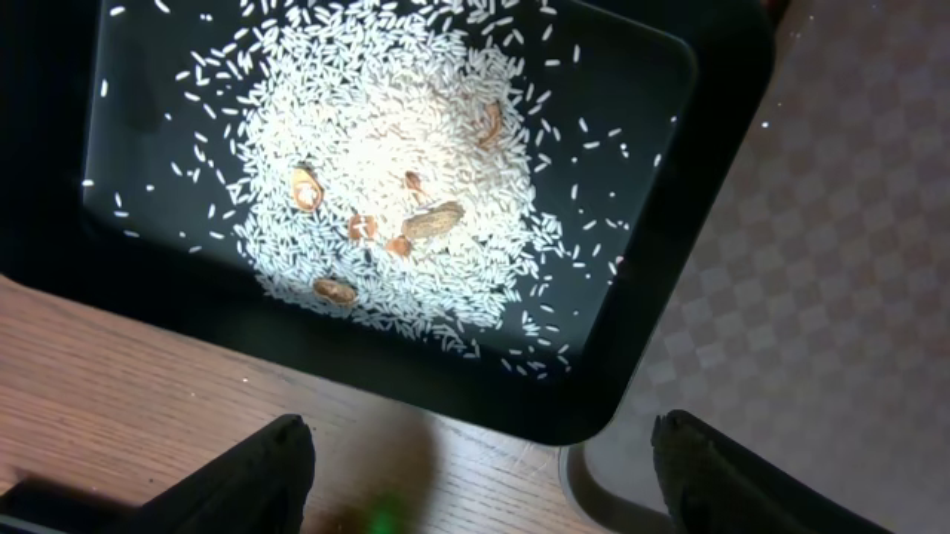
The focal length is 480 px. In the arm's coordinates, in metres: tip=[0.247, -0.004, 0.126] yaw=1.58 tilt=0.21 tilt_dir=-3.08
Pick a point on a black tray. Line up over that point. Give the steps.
Black tray: at (688, 51)
Where the gripper would land: (479, 270)
Gap right in the picture ~ 0.085 m
Gap up in the picture ~ 0.095 m
Picture right, in the arm's axes = (cos(yaw), sin(yaw)) = (cos(1.58), sin(1.58)) = (-0.009, 1.000)
Picture up, in the arm's axes = (-sin(yaw), cos(yaw)) = (-1.000, -0.009)
Move = gap right * picture right + gap up * picture up = 0.085 * (-0.009, 1.000) + 0.095 * (-1.000, -0.009) = (-0.096, 0.084) m
Target = tip + move = (0.247, -0.004) + (-0.096, 0.084) = (0.151, 0.080) m
Distance to move = sqrt((-0.096)**2 + 0.084**2) = 0.128 m
Already lined up (within 0.02 m)? 0.128 >= 0.02, so no
